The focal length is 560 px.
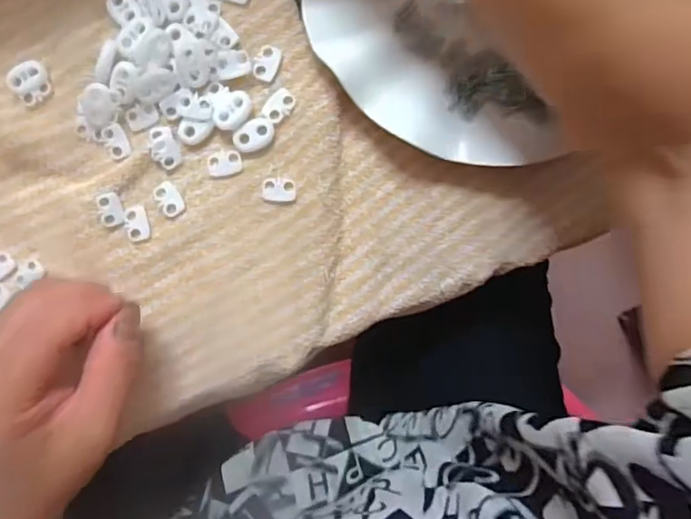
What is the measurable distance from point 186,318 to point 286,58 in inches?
5.94

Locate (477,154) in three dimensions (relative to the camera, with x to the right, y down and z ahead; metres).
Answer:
(0.062, -0.052, 0.276)

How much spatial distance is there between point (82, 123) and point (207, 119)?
6.8cm

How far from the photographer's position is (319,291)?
301 millimetres

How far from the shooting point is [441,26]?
28.0 centimetres

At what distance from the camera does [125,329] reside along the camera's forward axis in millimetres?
252

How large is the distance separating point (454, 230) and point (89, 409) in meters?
0.193

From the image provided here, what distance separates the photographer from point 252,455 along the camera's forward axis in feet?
1.325

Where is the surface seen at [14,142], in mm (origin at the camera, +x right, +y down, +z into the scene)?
(-180, -63, 280)

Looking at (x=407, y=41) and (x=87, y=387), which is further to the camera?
(x=407, y=41)

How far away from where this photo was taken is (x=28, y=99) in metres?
0.275

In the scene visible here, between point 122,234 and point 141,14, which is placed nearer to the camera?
point 141,14

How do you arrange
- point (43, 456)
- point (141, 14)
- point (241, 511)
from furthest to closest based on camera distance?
point (241, 511), point (141, 14), point (43, 456)

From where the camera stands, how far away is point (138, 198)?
29.3cm

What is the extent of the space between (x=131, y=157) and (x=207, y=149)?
0.134 ft

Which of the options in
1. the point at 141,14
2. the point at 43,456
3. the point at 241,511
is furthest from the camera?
the point at 241,511

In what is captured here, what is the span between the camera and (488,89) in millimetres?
285

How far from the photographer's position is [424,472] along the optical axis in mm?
310

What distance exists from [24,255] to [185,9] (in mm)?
160

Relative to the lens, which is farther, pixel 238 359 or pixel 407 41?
pixel 238 359

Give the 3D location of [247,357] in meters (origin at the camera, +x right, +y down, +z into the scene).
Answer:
(-0.055, 0.052, 0.311)

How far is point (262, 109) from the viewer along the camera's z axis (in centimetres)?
28.5

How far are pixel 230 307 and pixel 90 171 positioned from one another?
106 mm
